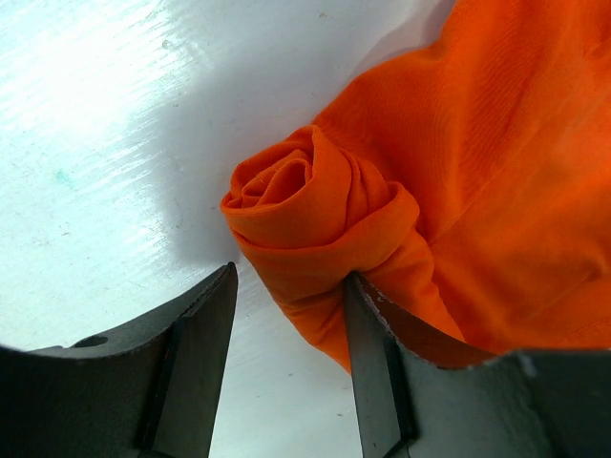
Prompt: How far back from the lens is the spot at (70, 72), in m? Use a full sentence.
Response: From the lens, the spot at (70, 72) is about 0.114 metres away.

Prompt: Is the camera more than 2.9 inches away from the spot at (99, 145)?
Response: Yes.

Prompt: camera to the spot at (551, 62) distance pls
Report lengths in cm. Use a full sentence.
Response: The spot at (551, 62) has a depth from the camera of 13.0 centimetres.

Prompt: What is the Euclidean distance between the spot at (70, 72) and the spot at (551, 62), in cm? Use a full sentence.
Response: Going straight from the spot at (70, 72) to the spot at (551, 62) covers 16.0 centimetres.

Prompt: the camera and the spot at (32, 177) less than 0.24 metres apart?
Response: Yes.

